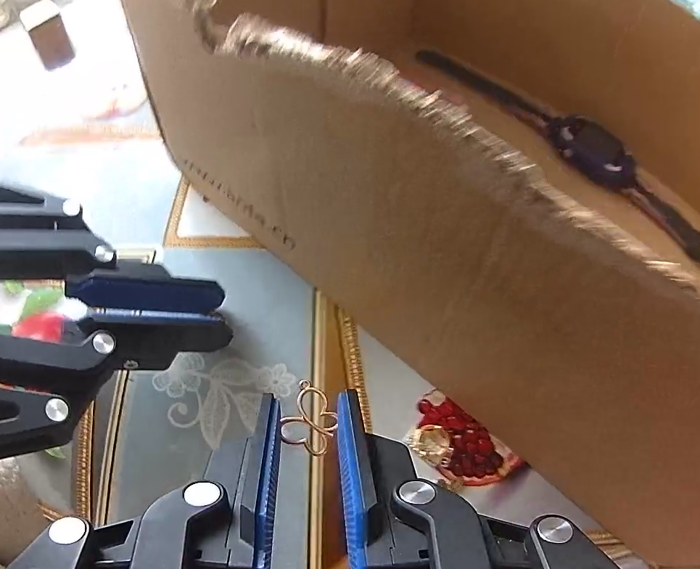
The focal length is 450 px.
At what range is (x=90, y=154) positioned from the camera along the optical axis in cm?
22.6

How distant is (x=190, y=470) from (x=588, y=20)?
31.3 centimetres

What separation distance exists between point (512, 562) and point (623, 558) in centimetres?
11.9

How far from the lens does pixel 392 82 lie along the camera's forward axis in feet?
0.266

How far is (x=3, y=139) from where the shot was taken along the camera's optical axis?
0.235 meters

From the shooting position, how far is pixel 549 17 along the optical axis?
225 millimetres

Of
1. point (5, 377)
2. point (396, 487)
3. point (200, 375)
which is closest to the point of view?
point (396, 487)

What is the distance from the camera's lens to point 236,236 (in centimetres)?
19.9

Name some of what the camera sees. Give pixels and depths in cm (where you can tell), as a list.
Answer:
- dark watch (594, 146): 22.6 cm
- cardboard box (449, 259): 10.8 cm
- thin gold wire earring (309, 422)

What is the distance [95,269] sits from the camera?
144 mm

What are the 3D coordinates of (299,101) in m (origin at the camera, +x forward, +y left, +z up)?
(0.104, 0.012, 0.046)

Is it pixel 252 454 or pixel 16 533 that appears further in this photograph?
pixel 16 533

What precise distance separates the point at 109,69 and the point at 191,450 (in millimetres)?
287

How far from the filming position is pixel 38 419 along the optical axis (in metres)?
0.099

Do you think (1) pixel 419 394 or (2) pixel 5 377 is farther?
(1) pixel 419 394

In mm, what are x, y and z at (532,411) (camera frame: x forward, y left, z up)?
(125, -57, -38)

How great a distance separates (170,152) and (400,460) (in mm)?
181

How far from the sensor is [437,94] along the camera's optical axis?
0.855ft
